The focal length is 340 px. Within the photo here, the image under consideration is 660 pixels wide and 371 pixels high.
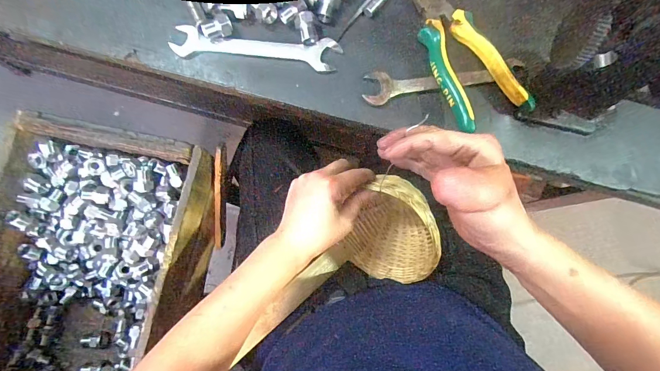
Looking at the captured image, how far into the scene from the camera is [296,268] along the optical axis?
0.331 metres

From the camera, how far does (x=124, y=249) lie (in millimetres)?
438

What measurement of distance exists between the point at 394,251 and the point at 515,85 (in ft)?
0.825

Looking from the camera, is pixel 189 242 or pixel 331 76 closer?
pixel 331 76

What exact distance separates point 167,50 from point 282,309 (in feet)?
1.081

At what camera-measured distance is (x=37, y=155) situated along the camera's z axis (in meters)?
0.440

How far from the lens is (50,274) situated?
46.1 cm

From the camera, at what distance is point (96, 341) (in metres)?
0.482

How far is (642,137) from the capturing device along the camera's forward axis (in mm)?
367

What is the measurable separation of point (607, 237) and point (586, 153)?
0.657 meters

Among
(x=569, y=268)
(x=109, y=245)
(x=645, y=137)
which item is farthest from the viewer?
(x=109, y=245)

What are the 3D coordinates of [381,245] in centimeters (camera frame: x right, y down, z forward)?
(7.2, 8.4, 47.3)

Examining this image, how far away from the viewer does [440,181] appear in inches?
9.63

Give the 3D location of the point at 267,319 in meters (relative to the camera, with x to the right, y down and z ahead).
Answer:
(-0.076, 0.162, 0.407)

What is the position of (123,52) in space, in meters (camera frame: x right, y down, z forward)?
(-0.227, -0.146, 0.371)

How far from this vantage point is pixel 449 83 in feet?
1.134

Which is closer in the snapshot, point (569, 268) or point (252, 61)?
point (569, 268)

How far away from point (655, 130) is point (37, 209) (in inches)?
29.30

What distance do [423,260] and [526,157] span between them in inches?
6.67

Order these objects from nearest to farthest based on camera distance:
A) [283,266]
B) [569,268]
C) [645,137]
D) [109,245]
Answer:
[569,268], [283,266], [645,137], [109,245]

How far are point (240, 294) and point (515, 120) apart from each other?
34.0 centimetres

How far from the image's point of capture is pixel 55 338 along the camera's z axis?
1.648 feet
